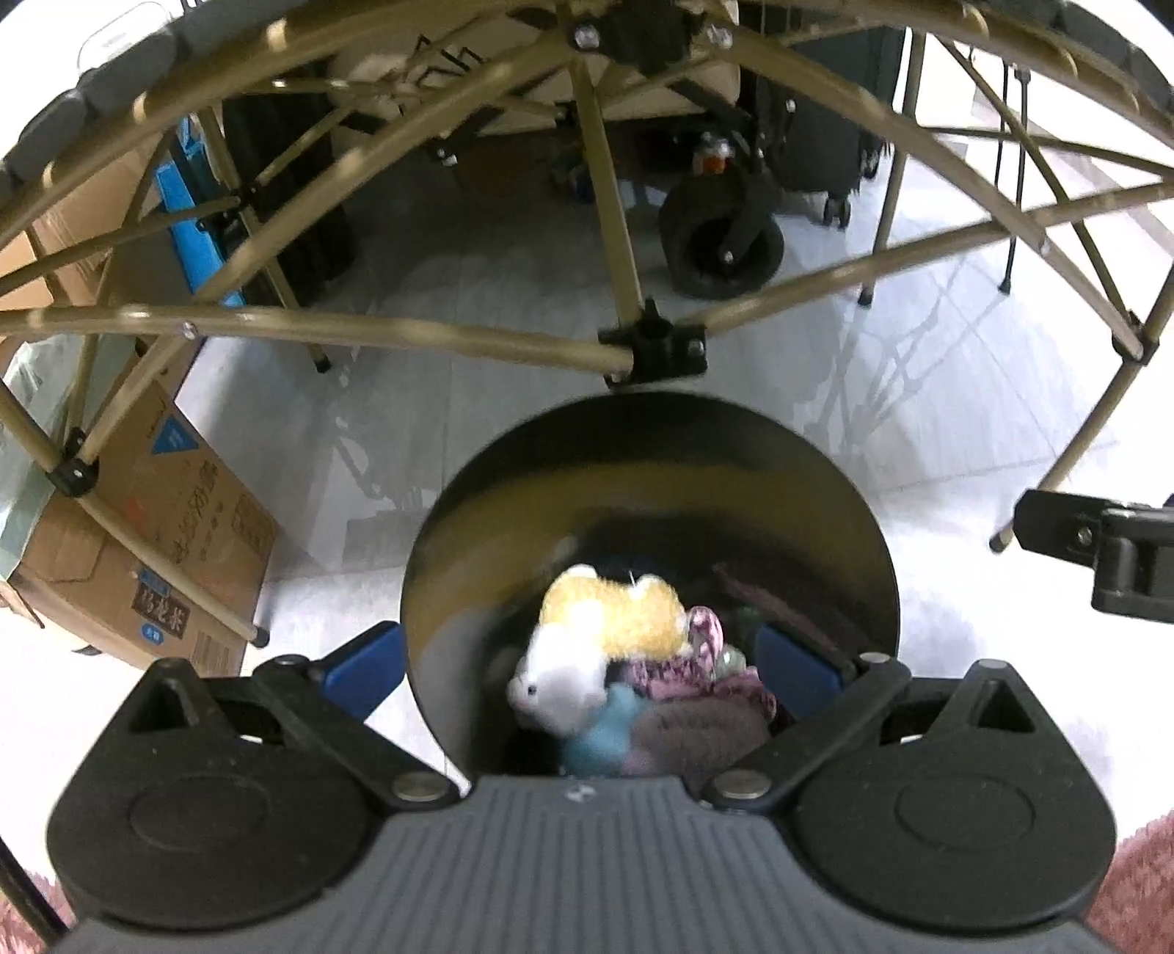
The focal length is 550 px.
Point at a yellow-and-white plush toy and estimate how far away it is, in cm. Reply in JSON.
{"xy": [593, 621], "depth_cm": 36.4}
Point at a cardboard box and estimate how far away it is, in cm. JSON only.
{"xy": [161, 475], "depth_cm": 39.3}
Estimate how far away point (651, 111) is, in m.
0.57
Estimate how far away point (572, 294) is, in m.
0.78
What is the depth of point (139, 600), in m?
0.35
